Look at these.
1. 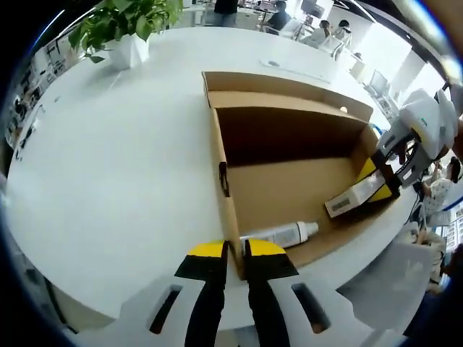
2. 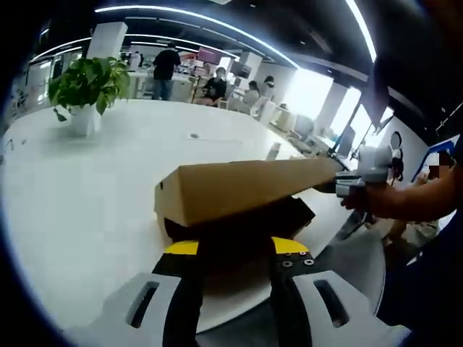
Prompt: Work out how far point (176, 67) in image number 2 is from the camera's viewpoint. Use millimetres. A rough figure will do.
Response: 2152

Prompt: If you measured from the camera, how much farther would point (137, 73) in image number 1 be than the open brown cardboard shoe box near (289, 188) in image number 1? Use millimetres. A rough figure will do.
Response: 83

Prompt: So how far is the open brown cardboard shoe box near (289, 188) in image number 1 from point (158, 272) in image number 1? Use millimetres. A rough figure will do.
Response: 214

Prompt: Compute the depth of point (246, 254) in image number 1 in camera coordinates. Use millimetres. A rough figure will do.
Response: 87

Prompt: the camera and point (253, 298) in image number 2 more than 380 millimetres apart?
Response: no

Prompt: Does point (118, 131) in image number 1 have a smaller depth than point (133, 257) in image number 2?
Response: no

